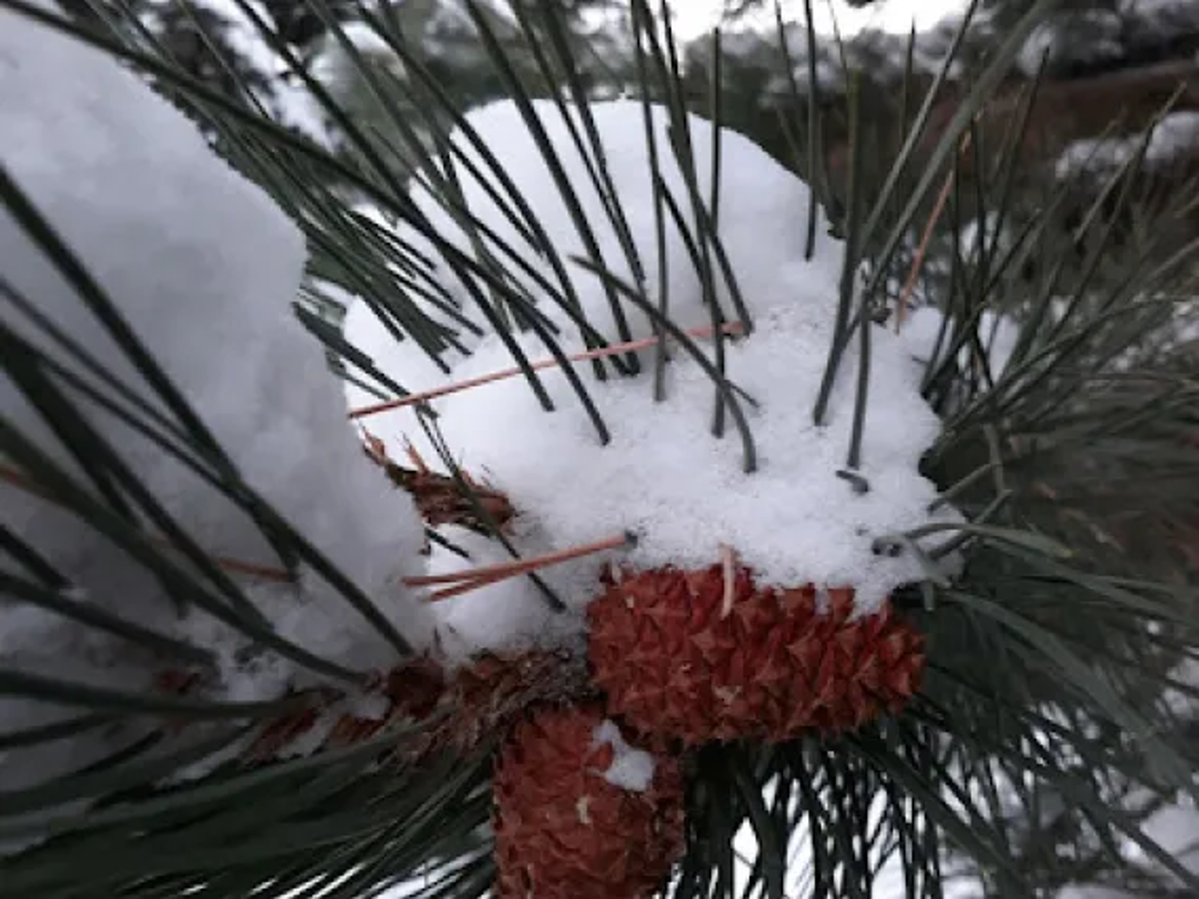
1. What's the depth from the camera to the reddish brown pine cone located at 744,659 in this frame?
32.9cm
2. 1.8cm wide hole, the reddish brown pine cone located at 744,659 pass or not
no
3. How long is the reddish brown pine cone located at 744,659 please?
5.8cm
